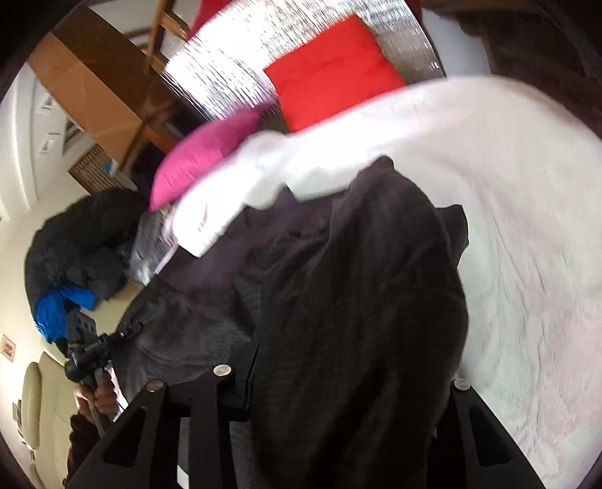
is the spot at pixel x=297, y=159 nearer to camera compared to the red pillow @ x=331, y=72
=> yes
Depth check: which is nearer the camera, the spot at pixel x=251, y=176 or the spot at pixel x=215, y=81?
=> the spot at pixel x=251, y=176
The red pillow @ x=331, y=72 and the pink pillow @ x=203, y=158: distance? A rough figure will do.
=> 452 mm
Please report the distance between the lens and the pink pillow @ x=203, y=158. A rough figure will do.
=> 523 mm
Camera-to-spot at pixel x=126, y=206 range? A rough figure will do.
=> 657 mm
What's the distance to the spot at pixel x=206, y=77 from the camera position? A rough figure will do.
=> 652 mm
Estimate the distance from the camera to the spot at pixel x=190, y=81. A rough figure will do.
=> 658 mm
